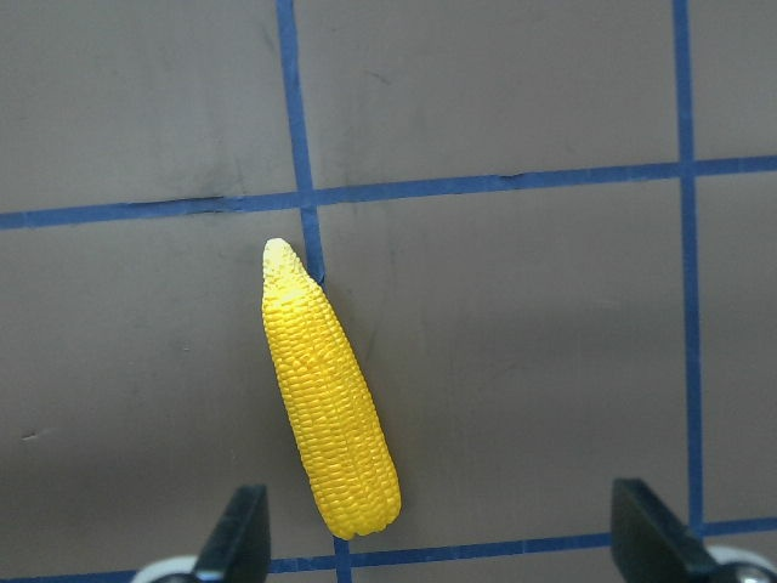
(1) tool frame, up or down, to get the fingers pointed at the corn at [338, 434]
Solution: down
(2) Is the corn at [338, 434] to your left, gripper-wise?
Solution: yes
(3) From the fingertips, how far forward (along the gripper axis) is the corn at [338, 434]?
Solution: 157 mm
